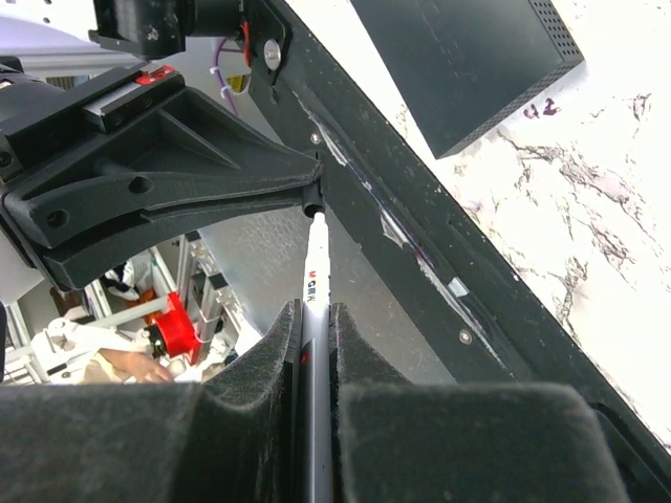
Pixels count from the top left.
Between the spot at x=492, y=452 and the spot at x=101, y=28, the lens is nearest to the spot at x=492, y=452.
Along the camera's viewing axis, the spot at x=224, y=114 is 20.3 centimetres out.
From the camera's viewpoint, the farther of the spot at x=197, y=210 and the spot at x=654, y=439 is the spot at x=654, y=439.
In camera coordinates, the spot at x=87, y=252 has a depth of 17.2 centimetres.
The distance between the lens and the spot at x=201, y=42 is 55.0 centimetres.
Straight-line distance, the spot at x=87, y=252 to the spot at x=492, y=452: 18.5 centimetres.
